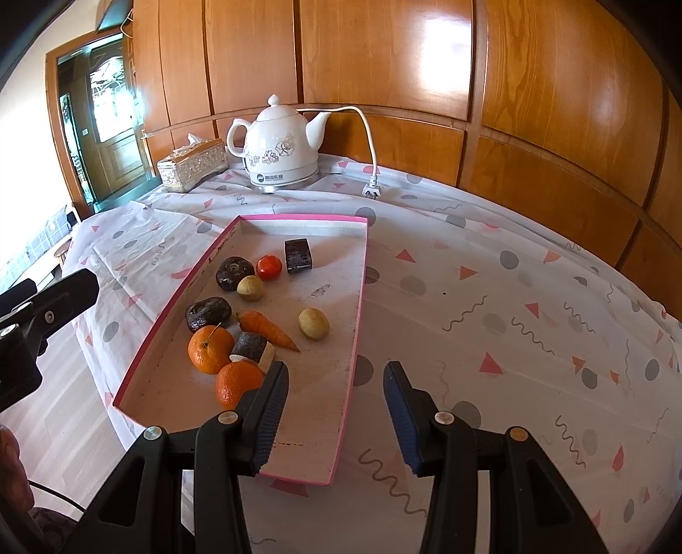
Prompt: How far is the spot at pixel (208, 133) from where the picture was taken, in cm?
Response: I'd estimate 70.7 cm.

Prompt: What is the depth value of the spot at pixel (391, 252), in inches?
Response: Looks like 12.8 in.

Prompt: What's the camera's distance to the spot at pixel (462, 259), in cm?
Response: 32.5 cm.

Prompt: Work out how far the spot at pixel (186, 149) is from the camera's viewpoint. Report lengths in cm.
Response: Roughly 52.2 cm.

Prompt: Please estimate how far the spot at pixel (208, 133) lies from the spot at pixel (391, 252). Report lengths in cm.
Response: roughly 82.2 cm

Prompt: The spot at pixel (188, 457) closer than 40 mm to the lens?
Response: no

